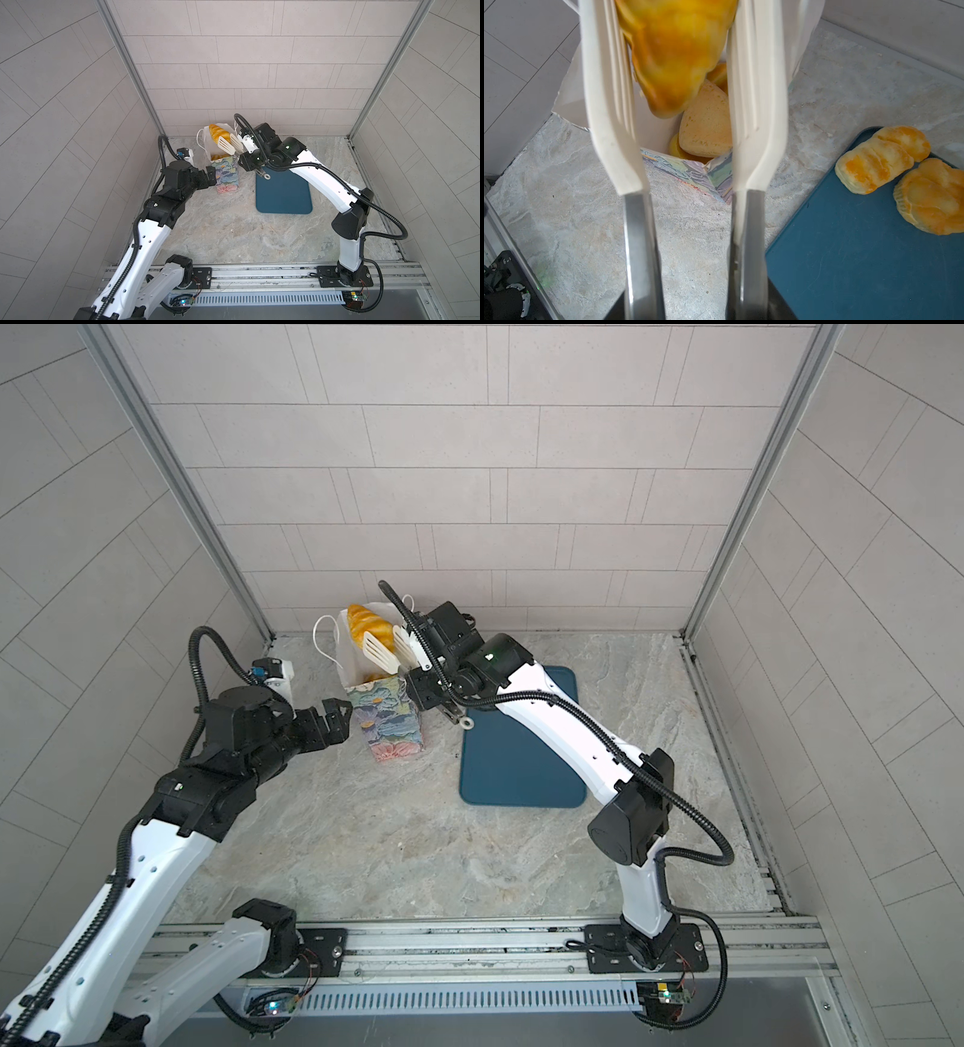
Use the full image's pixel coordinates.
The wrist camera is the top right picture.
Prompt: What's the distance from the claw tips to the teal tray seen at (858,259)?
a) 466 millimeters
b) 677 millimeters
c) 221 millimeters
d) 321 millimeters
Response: d

